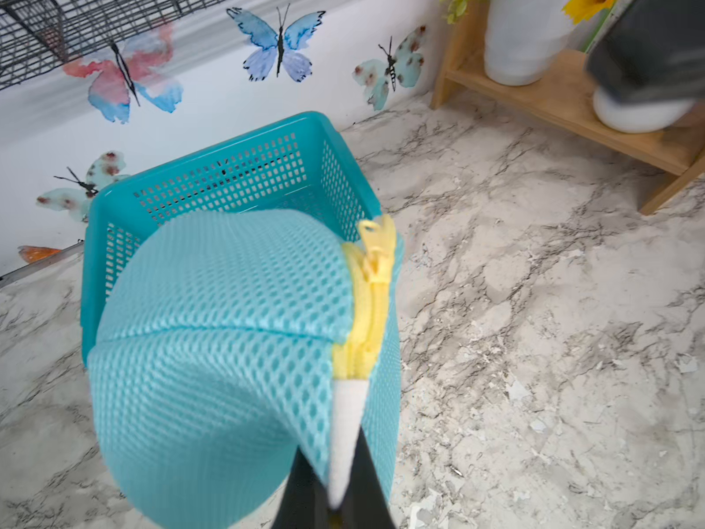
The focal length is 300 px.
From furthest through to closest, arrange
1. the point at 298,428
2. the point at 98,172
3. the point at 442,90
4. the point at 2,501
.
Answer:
the point at 442,90, the point at 98,172, the point at 2,501, the point at 298,428

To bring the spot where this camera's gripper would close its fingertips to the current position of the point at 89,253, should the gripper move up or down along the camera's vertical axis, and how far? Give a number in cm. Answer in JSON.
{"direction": "up", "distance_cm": 6.5}

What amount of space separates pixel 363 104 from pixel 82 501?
2.267 feet

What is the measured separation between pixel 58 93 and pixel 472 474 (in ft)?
2.13

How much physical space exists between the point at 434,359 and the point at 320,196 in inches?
11.42

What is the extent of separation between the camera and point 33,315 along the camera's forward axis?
16.65 inches

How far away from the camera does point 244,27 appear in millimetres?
407

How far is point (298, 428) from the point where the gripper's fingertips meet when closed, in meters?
0.03

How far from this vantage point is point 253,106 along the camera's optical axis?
48.4cm

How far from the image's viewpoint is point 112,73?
0.37 meters

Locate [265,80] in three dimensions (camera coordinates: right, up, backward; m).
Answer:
(-0.140, 0.273, -0.466)

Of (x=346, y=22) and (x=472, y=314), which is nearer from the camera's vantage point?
(x=472, y=314)

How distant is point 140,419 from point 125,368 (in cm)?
1.7

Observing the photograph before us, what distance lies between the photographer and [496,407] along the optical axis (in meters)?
0.35

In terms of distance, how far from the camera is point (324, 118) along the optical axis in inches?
16.96

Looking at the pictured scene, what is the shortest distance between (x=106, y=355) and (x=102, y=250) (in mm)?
365

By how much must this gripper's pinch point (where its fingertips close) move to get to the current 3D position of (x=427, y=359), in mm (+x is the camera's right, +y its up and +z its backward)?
(99, -58, -280)

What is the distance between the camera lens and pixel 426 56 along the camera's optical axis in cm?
57.4

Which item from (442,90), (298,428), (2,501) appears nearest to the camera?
(298,428)

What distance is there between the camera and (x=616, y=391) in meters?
0.35

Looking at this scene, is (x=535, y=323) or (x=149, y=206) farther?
(x=149, y=206)

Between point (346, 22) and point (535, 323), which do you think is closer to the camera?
point (535, 323)

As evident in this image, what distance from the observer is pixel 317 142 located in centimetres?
45.1

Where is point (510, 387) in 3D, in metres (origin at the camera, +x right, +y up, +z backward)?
(0.180, -0.133, -0.355)

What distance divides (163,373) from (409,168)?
498 millimetres

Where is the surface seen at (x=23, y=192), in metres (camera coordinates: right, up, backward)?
(-0.493, 0.101, -0.405)

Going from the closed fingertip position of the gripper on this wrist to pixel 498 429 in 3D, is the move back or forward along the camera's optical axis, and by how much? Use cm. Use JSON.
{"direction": "forward", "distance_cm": 24.2}
